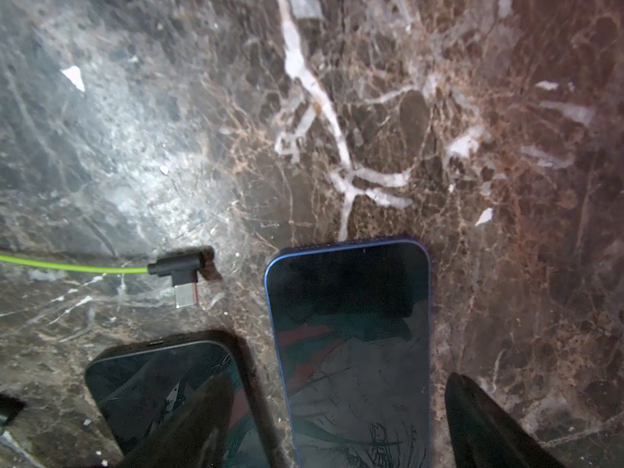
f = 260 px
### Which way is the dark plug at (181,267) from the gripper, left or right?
left

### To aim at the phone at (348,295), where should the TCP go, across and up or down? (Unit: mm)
right by 5, then up by 16

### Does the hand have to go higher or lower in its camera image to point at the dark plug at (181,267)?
up

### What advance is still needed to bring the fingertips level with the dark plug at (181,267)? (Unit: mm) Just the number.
28

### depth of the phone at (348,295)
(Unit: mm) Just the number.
116

